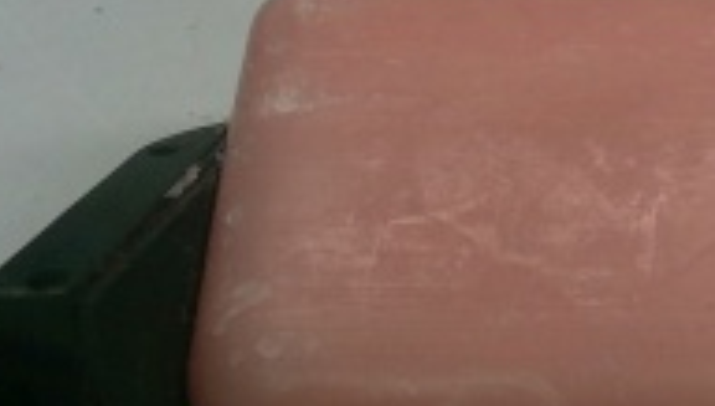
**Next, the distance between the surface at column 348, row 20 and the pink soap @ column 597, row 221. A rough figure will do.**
about 34 mm

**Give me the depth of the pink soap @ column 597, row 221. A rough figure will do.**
about 73 mm

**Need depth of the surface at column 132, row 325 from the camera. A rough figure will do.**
about 74 mm

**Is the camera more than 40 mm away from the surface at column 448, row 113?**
yep

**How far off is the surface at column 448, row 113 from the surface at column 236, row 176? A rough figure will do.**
about 22 mm

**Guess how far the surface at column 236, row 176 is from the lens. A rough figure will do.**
about 84 mm

